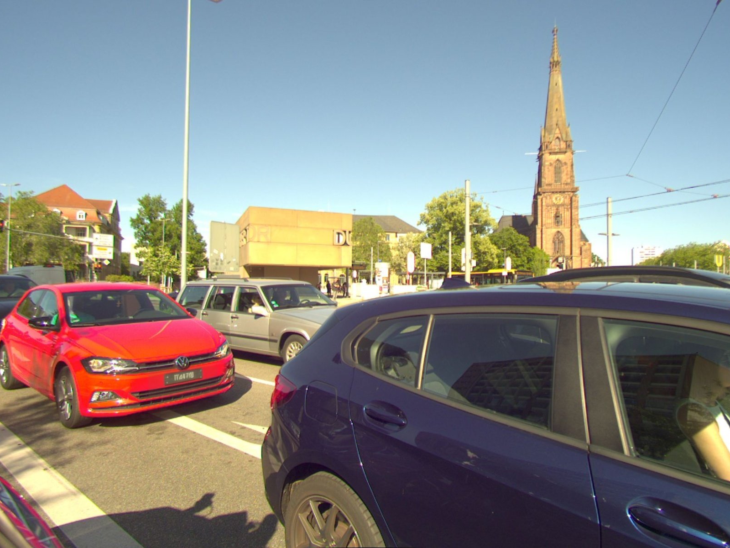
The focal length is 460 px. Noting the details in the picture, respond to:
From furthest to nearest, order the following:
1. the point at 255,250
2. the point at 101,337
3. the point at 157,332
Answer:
the point at 255,250 → the point at 157,332 → the point at 101,337

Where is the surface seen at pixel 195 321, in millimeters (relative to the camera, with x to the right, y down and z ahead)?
(-2111, 576, 5699)

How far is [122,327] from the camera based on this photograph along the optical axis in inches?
194

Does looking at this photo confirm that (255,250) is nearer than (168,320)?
No

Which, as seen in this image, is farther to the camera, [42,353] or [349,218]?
[349,218]

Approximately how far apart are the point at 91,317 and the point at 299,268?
1393 inches

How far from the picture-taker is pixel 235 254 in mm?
15569

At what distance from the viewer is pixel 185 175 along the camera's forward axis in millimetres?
16633

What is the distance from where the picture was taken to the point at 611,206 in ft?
99.2

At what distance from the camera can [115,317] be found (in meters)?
6.22

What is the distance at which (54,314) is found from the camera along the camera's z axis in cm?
578

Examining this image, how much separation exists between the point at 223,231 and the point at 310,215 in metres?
24.8

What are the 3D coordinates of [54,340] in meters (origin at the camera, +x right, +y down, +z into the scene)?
(-3.28, 0.68, 4.85)

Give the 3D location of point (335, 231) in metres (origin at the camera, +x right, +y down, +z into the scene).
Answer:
(-2.66, -3.69, 40.56)

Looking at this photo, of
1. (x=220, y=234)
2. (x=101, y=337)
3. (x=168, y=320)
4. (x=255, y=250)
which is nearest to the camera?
(x=101, y=337)

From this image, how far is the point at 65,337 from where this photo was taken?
478 cm

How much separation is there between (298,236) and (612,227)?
2400 cm

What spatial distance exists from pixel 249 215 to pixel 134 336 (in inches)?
1347

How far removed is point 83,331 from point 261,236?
34060 mm

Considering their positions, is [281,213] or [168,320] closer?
[168,320]

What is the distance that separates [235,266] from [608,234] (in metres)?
25.2

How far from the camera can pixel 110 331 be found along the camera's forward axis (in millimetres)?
4840

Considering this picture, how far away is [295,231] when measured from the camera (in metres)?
39.3
